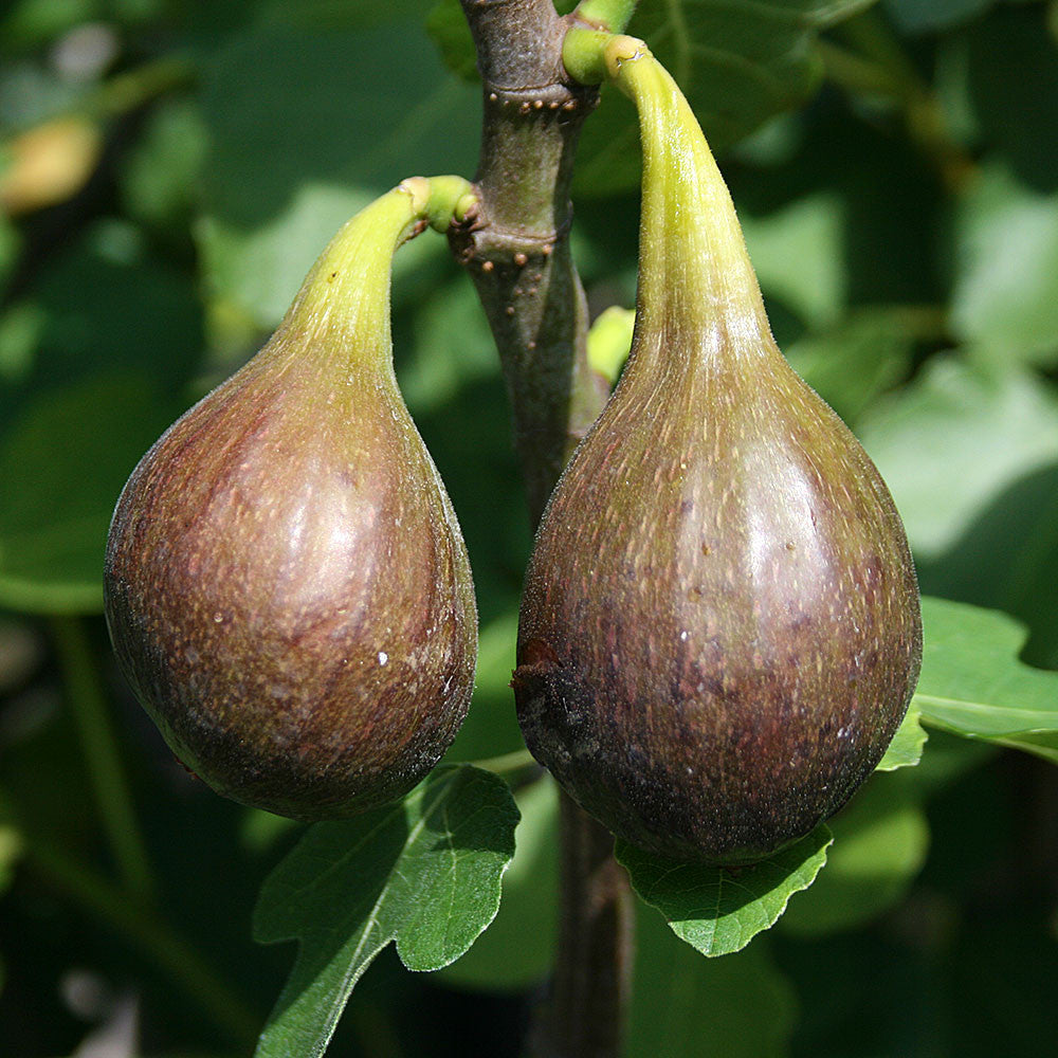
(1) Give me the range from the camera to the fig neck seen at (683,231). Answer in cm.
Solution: 22.3
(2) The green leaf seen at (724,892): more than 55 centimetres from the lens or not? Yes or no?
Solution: No.
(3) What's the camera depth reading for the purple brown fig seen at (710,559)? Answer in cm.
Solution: 21.4
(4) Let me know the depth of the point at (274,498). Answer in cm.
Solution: 22.1
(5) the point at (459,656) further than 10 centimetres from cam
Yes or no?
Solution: Yes.
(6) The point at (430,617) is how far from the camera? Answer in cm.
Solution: 22.7
